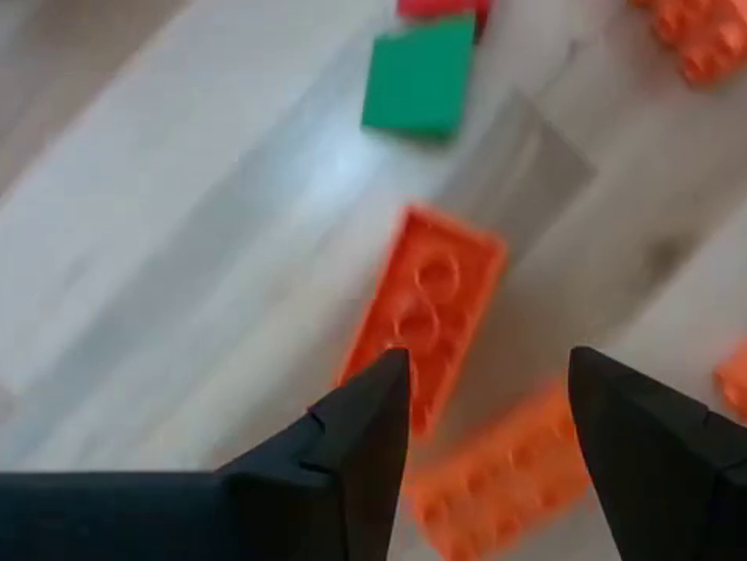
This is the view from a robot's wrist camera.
In this image, the closer of the orange brick at pixel x=425, y=312 and the green block at pixel x=422, y=56 to the gripper's fingertips is the orange brick.
The gripper backs away from the orange bar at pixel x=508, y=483 by moving to the left.
